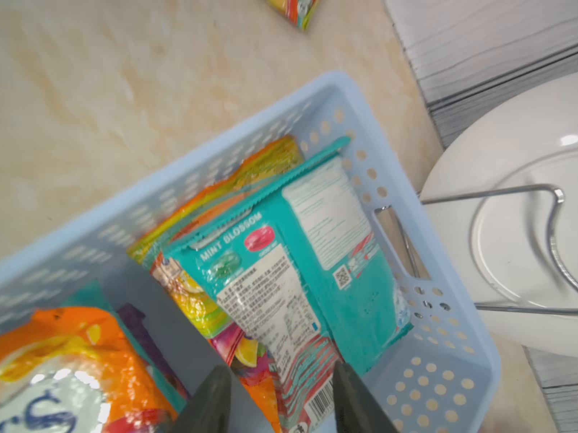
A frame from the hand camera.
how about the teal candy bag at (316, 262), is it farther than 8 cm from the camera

Yes.

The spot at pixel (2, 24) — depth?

15.0 cm.

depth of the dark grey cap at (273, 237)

I can't see the dark grey cap here.

